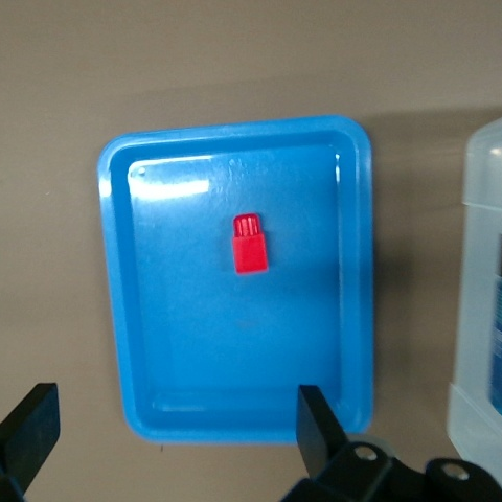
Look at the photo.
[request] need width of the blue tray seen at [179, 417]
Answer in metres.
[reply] 0.264
